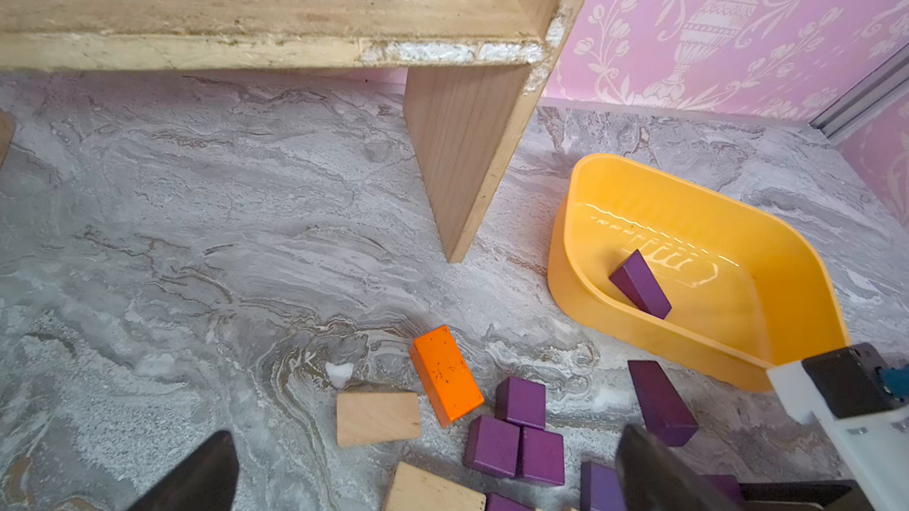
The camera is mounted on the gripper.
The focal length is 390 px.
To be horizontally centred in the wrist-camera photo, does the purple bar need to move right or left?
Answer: left
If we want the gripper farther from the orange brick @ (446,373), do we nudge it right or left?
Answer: left
